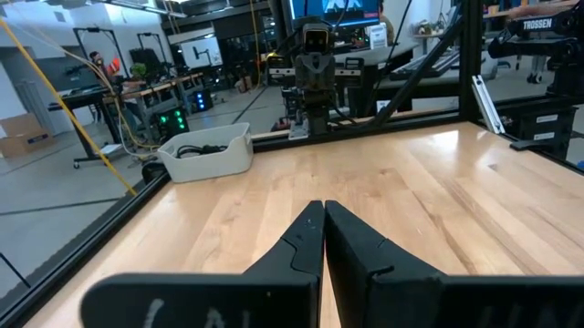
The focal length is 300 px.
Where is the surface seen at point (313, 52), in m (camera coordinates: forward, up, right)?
(0.571, 0.222, 0.037)

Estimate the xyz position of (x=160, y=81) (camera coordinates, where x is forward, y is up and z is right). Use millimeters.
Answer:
(4847, 1408, -2209)

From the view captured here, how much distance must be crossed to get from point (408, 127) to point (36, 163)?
5.708m

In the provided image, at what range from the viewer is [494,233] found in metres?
0.335

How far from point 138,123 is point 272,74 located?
4609mm

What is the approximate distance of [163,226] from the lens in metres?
0.487

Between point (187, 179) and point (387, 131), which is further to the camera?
point (387, 131)

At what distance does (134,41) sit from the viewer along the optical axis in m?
4.947

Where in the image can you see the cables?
(198,149)

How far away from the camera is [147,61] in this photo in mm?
4837

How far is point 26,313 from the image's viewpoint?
13.18 inches

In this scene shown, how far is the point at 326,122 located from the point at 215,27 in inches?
195.22

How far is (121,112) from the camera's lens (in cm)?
414.7

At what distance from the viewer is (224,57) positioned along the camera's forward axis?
5.212 meters

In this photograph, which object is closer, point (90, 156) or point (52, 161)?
point (90, 156)

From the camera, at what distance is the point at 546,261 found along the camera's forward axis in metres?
0.287

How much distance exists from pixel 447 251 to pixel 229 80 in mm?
5528

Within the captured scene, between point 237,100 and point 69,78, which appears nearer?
point 69,78
